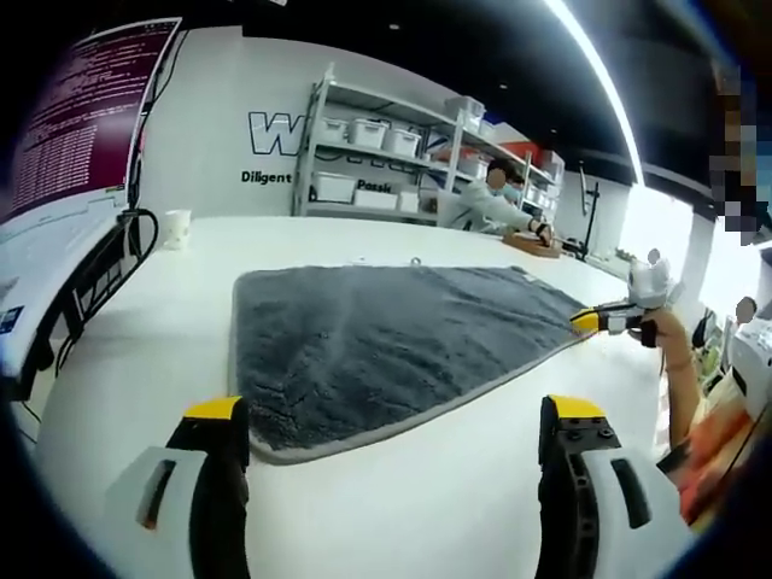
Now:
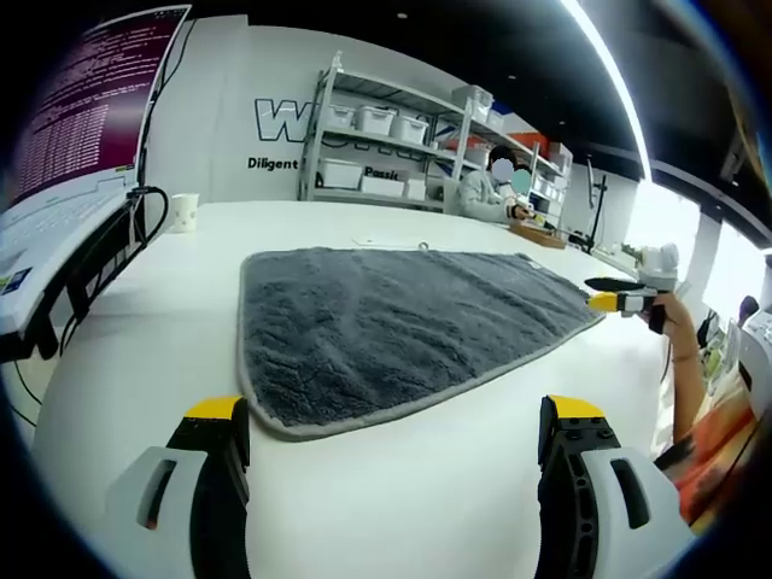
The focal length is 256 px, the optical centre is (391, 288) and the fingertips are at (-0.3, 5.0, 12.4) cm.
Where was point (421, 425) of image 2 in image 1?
[408, 444]
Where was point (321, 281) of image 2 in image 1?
[311, 301]
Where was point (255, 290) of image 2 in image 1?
[246, 310]
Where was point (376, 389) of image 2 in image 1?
[361, 410]
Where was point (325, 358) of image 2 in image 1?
[311, 381]
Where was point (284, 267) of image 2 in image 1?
[275, 286]
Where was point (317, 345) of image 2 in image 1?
[305, 367]
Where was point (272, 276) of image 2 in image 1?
[263, 296]
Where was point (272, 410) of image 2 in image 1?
[260, 434]
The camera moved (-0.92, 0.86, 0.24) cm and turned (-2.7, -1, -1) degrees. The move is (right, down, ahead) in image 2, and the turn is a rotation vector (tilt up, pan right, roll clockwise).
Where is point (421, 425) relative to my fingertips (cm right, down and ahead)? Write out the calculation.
In image 1: (408, 444)
Lens distortion: too large to triangulate
Depth: about 15.5 cm
Right of the camera: about 2.1 cm
Down from the camera: about 9.3 cm
From the fingertips = (right, down, depth) - fingertips = (2.1, 9.3, 15.5) - (-0.3, 5.0, 12.4) = (2.4, 4.3, 3.1) cm
Between the fingers? no
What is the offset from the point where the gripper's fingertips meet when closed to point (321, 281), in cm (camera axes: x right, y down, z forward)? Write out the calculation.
In image 1: (311, 301)
Lens distortion: small
Corrected for the turn = (311, 301) rotated by (2.7, 1, 1) degrees = (316, 288)
Disparity in y = 288 - 281 = 7 px, too small to triangulate
Depth: about 30.9 cm
Right of the camera: about -8.7 cm
Down from the camera: about -0.9 cm
From the fingertips = (right, down, depth) - fingertips = (-8.7, -0.9, 30.9) - (-0.3, 5.0, 12.4) = (-8.4, -5.9, 18.5) cm
Between the fingers? no
